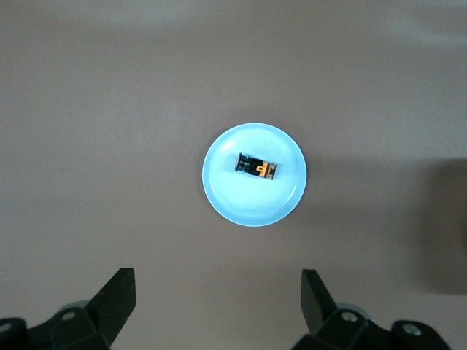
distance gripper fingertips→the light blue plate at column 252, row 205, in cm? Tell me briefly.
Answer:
About 36.5 cm from the light blue plate.
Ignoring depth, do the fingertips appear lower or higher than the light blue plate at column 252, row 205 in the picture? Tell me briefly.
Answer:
In the picture, the fingertips appear lower than the light blue plate at column 252, row 205.
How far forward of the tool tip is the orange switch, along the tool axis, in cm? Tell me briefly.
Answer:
Approximately 32.5 cm.
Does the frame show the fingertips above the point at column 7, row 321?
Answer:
Yes.
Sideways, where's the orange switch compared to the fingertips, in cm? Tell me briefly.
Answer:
Estimate: 4.6 cm to the right.
